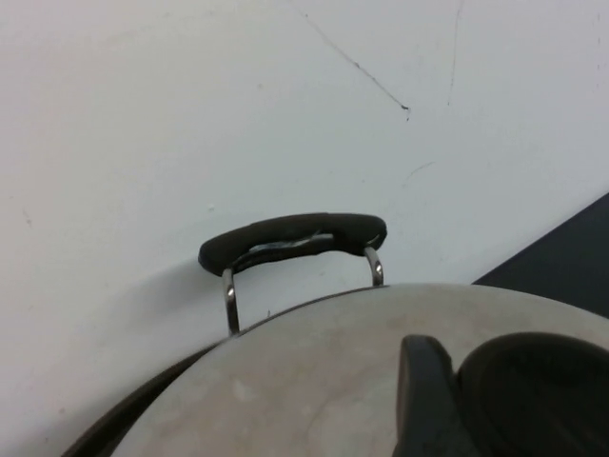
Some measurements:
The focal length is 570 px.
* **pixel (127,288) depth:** 25.5 centimetres
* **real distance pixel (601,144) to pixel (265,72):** 31.2 centimetres
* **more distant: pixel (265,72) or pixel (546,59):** pixel (546,59)
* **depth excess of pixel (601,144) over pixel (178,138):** 20.3 centimetres
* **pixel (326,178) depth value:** 29.4 centimetres
